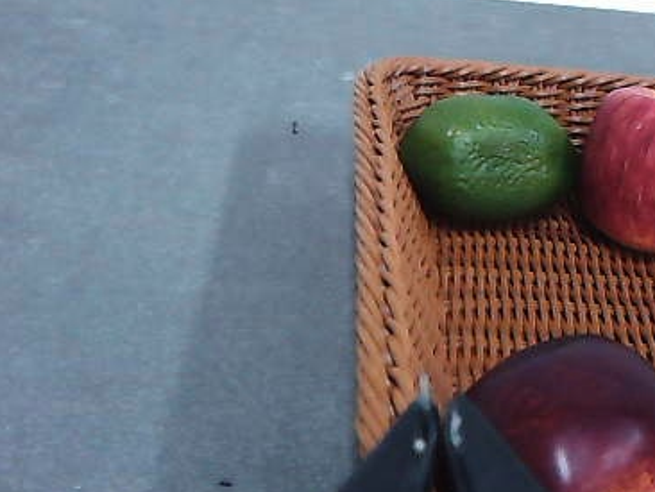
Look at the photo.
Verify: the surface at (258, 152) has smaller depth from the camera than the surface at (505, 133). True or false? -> false
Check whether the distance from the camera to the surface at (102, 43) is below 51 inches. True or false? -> true
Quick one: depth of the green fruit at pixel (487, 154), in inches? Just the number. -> 13
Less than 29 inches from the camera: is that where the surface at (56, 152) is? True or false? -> true
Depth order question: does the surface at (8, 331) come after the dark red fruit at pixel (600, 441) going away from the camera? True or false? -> true
